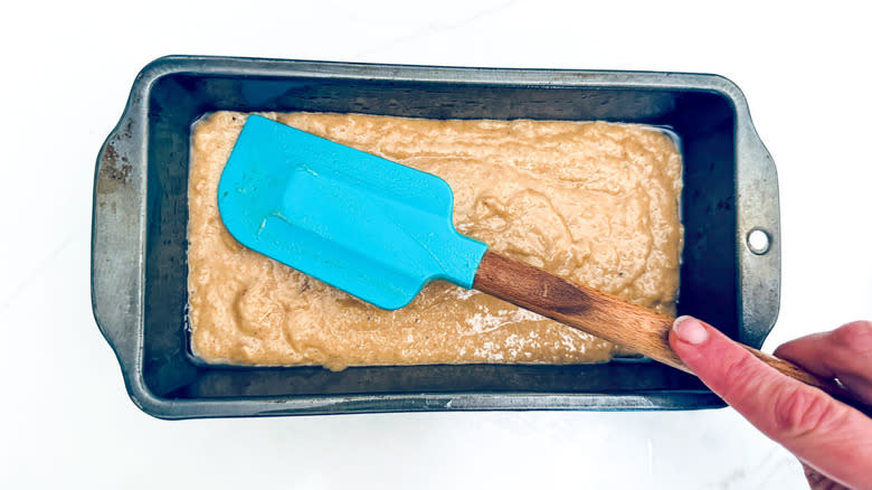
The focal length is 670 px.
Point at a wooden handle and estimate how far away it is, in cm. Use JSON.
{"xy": [607, 314], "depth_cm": 24.6}
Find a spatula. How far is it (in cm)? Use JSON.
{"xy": [406, 236], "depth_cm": 26.3}
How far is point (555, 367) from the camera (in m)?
0.293
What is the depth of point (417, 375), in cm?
28.9
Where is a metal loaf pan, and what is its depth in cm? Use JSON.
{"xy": [433, 95], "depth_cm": 27.7}
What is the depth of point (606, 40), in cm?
32.2
